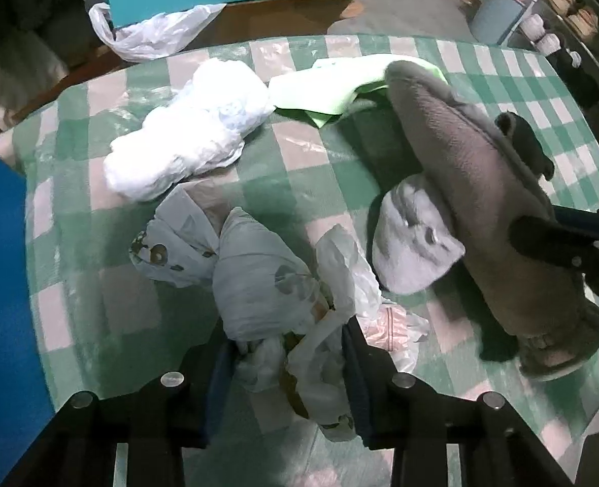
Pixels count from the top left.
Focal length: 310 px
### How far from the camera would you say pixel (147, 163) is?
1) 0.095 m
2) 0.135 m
2

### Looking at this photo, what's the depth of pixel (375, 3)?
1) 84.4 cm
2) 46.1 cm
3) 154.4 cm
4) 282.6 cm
1

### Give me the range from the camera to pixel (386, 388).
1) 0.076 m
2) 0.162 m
1

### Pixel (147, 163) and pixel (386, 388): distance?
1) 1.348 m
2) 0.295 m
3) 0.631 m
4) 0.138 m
4

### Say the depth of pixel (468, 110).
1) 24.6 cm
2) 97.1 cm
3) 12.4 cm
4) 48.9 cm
3

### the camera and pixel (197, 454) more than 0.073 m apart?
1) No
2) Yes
2

